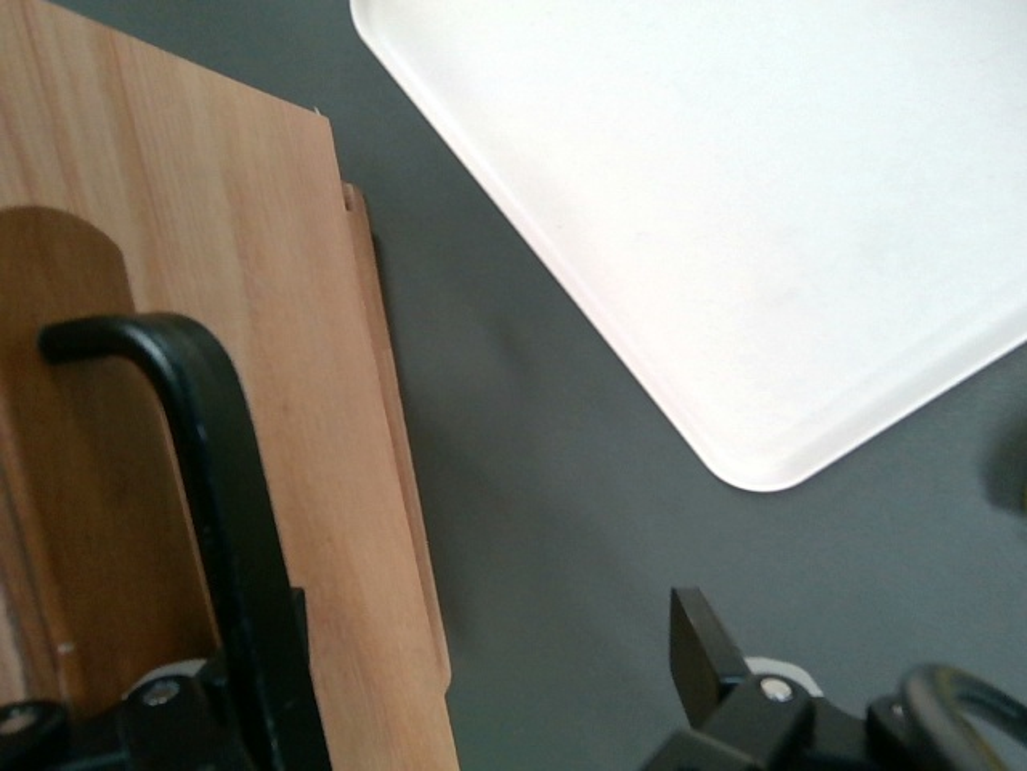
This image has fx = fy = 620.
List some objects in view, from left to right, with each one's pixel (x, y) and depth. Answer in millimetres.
wooden box: [135, 175], 146 mm
white tray: [798, 225], 310 mm

